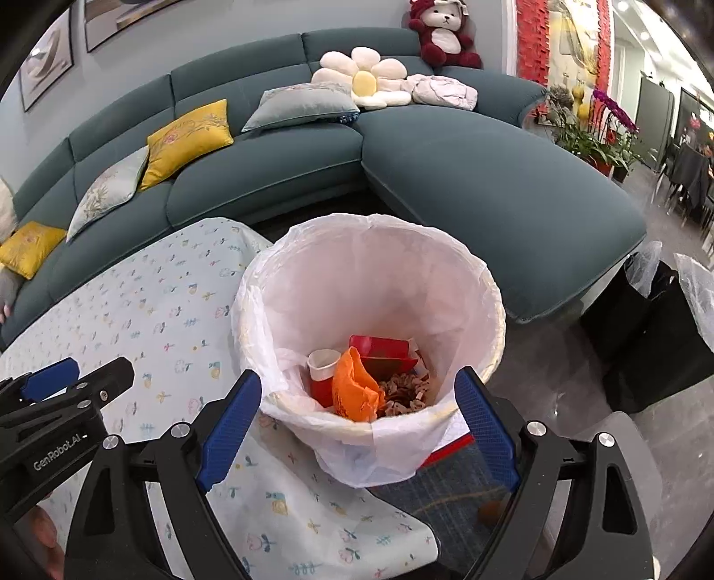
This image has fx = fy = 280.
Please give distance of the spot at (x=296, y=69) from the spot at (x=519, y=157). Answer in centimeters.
116.7
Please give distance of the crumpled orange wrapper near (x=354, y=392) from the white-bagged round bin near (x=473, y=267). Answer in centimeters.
17.2
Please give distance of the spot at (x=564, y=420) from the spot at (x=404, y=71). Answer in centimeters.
163.2
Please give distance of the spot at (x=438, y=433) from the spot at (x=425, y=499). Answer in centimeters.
44.8
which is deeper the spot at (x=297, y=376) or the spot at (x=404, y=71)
spot at (x=404, y=71)
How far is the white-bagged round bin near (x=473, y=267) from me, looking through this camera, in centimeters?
26.3
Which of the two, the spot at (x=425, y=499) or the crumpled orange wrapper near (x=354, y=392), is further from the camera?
spot at (x=425, y=499)
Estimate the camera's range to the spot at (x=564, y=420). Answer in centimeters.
53.0
